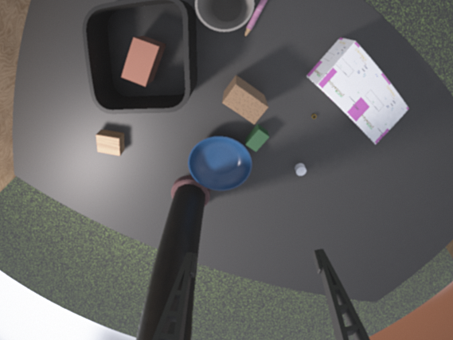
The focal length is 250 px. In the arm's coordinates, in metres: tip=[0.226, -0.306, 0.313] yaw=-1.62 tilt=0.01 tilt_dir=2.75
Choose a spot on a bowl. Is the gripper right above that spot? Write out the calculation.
Bowl: pixel (220, 163)
Spot straight below the gripper: (243, 97)
Error right in the image ≈ -0.048 m
Error up in the image ≈ -0.165 m
Image right, in the arm's axes = (cos(yaw), sin(yaw)) = (cos(-1.62), sin(-1.62)) = (-0.049, -0.999)
Image up, in the arm's axes = (-sin(yaw), cos(yaw)) = (0.999, -0.049)
Move = error right × image right + error up × image up = -0.048 × (-0.049, -0.999) + (-0.165) × (0.999, -0.049) = (-0.162, 0.056) m
New position = tip + move = (0.226, -0.306) + (-0.162, 0.056) = (0.064, -0.250) m
Distance to move = √((-0.162)² + 0.056²) = 0.171 m
Lined up (within 0.02 m)? 0.171 ≥ 0.02, so no
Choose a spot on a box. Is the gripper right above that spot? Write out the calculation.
Box: pixel (244, 99)
Spot straight below the gripper: (243, 97)
Error right in the image ≈ 0.002 m
Error up in the image ≈ -0.004 m
Image right, in the arm's axes = (cos(yaw), sin(yaw)) = (cos(-1.62), sin(-1.62)) = (-0.049, -0.999)
Image up, in the arm's axes = (-sin(yaw), cos(yaw)) = (0.999, -0.049)
Move = error right × image right + error up × image up = 0.002 × (-0.049, -0.999) + (-0.004) × (0.999, -0.049) = (-0.004, -0.002) m
New position = tip + move = (0.226, -0.306) + (-0.004, -0.002) = (0.222, -0.308) m
Distance to move = √((-0.004)² + (-0.002)²) = 0.004 m
Lined up (within 0.02 m)? 0.004 < 0.02, so yes
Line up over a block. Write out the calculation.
Block: pixel (256, 138)
Spot straight below the gripper: (243, 97)
Error right in the image ≈ 0.026 m
Error up in the image ≈ -0.094 m
Image right, in the arm's axes = (cos(yaw), sin(yaw)) = (cos(-1.62), sin(-1.62)) = (-0.049, -0.999)
Image up, in the arm's axes = (-sin(yaw), cos(yaw)) = (0.999, -0.049)
Move = error right × image right + error up × image up = 0.026 × (-0.049, -0.999) + (-0.094) × (0.999, -0.049) = (-0.095, -0.021) m
New position = tip + move = (0.226, -0.306) + (-0.095, -0.021) = (0.131, -0.327) m
Distance to move = √((-0.095)² + (-0.021)²) = 0.097 m
Already lined up (within 0.02 m)? 0.097 ≥ 0.02, so no
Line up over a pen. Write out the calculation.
Pen: pixel (263, 2)
Spot straight below the gripper: (243, 97)
Error right in the image ≈ 0.036 m
Error up in the image ≈ 0.153 m
Image right, in the arm's axes = (cos(yaw), sin(yaw)) = (cos(-1.62), sin(-1.62)) = (-0.049, -0.999)
Image up, in the arm's axes = (-sin(yaw), cos(yaw)) = (0.999, -0.049)
Move = error right × image right + error up × image up = 0.036 × (-0.049, -0.999) + 0.153 × (0.999, -0.049) = (0.151, -0.043) m
New position = tip + move = (0.226, -0.306) + (0.151, -0.043) = (0.377, -0.349) m
Distance to move = √(0.151² + (-0.043)²) = 0.157 m
Already lined up (within 0.02 m)? 0.157 ≥ 0.02, so no
